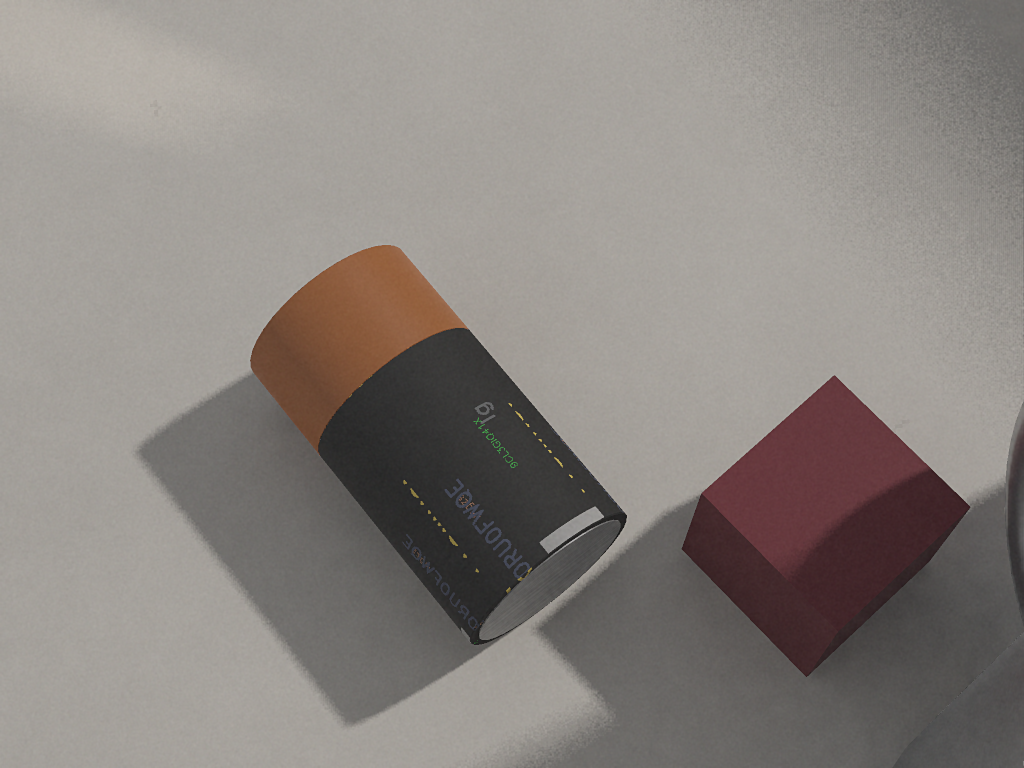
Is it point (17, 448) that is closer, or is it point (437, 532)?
point (437, 532)

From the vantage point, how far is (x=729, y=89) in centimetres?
38.3

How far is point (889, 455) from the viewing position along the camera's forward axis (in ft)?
1.06

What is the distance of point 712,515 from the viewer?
0.32 m

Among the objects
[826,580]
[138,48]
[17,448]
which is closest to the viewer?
[826,580]

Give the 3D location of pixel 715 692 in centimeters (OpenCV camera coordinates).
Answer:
(3.4, 5.2, 34.0)

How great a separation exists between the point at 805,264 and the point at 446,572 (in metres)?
0.10

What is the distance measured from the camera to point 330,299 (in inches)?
12.94

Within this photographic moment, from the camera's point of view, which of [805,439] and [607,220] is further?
[607,220]

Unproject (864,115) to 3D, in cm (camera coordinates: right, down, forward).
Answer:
(6.7, -5.1, 38.1)

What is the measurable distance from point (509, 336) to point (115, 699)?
0.09m

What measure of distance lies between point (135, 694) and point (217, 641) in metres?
0.02

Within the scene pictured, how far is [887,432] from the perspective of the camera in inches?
12.80

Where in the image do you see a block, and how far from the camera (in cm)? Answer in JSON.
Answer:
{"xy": [821, 524], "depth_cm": 31.9}

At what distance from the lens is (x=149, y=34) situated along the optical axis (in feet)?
1.26

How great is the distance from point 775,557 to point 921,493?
0.03 metres

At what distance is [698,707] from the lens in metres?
0.34

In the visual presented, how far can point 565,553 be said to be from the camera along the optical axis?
0.32m
